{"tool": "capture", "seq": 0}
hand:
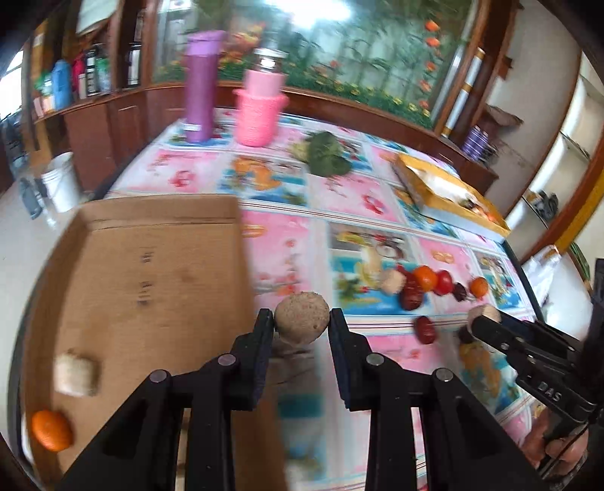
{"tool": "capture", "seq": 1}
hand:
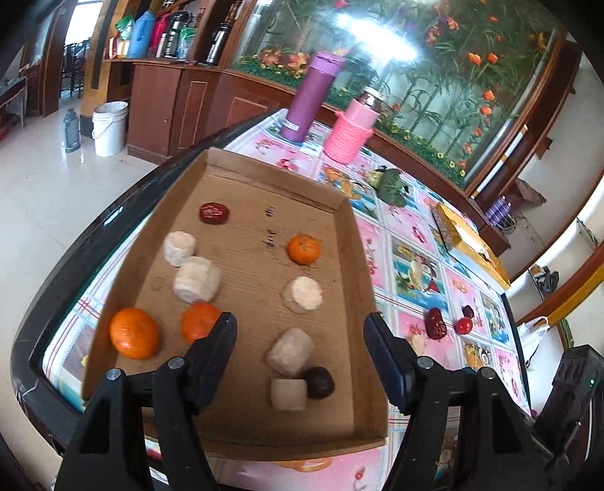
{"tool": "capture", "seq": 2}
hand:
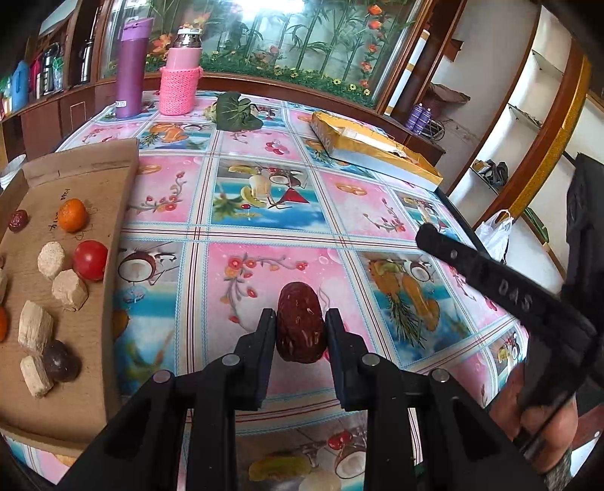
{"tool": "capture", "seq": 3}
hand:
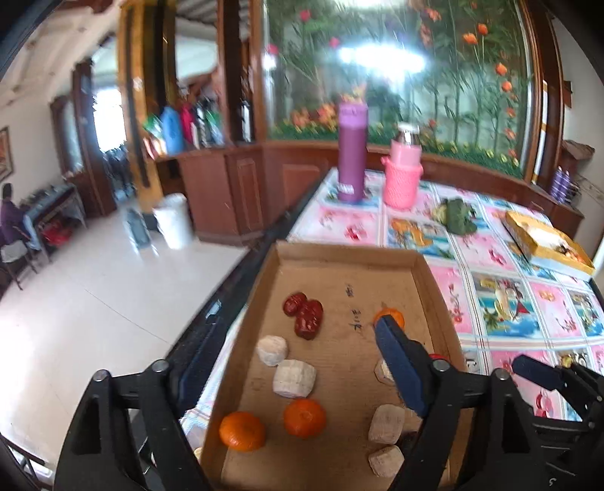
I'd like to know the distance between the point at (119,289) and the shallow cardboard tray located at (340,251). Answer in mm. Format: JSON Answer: {"estimate_mm": 1783}
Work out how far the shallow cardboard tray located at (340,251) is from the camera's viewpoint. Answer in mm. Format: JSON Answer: {"estimate_mm": 310}
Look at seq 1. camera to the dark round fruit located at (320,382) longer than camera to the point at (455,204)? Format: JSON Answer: {"estimate": false}
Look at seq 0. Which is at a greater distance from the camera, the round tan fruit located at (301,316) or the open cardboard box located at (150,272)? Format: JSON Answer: {"estimate": "open cardboard box"}
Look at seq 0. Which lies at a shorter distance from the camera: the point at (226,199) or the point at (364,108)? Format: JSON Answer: {"estimate": "point at (226,199)"}
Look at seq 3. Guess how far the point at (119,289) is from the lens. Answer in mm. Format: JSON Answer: {"estimate_mm": 1346}
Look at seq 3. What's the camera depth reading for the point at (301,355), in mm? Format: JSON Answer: {"estimate_mm": 213}
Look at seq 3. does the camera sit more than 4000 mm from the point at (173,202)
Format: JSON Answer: {"estimate": false}
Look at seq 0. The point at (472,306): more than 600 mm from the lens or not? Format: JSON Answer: {"estimate": false}
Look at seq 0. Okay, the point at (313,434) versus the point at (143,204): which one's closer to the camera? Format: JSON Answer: {"estimate": "point at (313,434)"}
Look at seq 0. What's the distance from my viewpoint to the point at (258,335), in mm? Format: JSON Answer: {"estimate_mm": 96}
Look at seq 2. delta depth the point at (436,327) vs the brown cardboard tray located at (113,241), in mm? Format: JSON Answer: {"estimate_mm": 80}
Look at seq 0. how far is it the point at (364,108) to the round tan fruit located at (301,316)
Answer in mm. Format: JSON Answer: {"estimate_mm": 1304}
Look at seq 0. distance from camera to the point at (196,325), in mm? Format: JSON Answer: {"estimate_mm": 168}
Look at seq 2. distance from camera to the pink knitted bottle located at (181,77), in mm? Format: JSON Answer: {"estimate_mm": 292}
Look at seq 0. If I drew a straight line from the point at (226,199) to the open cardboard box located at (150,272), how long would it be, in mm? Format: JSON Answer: {"estimate_mm": 106}
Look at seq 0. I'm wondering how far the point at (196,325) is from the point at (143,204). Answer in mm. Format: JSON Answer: {"estimate_mm": 143}
